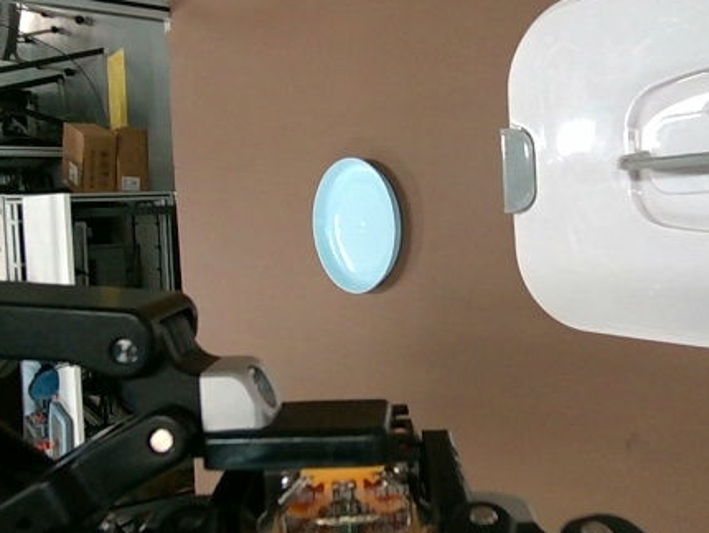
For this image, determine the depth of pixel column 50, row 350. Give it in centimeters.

12.8 cm

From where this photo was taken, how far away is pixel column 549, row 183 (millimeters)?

457 mm

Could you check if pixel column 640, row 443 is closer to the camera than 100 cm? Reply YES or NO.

YES

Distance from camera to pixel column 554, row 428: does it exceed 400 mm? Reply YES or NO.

YES

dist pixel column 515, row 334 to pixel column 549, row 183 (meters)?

0.273 m

